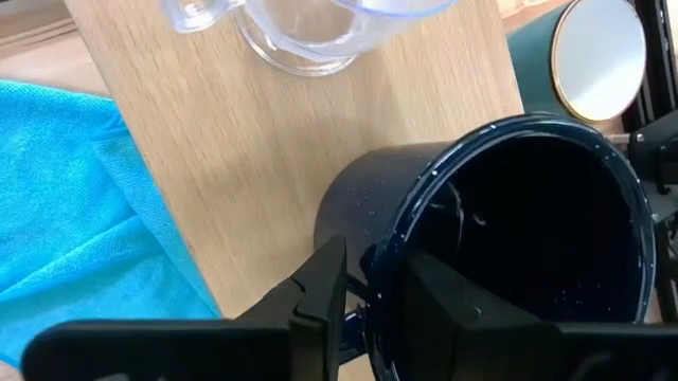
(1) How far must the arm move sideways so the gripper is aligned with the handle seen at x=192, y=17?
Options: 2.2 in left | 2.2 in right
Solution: 2.2 in left
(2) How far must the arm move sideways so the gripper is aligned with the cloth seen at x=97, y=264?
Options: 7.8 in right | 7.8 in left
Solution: 7.8 in left
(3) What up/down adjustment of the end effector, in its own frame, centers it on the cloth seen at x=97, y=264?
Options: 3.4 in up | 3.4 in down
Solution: 3.4 in down
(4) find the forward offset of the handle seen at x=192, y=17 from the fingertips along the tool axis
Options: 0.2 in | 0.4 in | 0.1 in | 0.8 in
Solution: 0.8 in
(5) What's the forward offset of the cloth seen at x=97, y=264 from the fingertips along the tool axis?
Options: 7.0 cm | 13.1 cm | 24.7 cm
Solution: 13.1 cm
